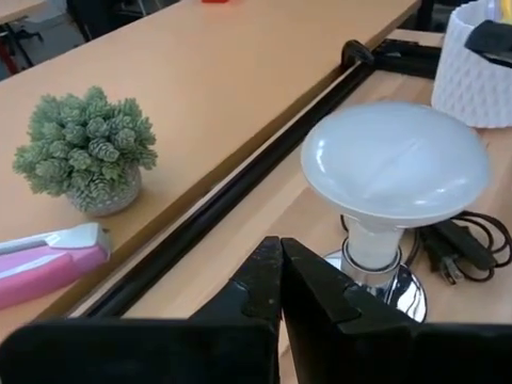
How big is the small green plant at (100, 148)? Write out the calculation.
True size ≈ 13.5 cm
Edges: (29, 130), (155, 162)
Size in the image = sqrt((155 - 29)^2 + (162 - 130)^2) = 130 px
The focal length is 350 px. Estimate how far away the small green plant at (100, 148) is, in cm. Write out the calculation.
Depth = focal length * true size / size in the image = 350 * 13.5 / 130 = 36.3 cm
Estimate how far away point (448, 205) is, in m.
0.157
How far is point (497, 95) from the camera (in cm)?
39.6
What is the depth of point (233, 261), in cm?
34.4
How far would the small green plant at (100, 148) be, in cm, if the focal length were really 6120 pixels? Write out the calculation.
Depth = focal length * true size / size in the image = 6120 * 13.5 / 130 = 635.5 cm
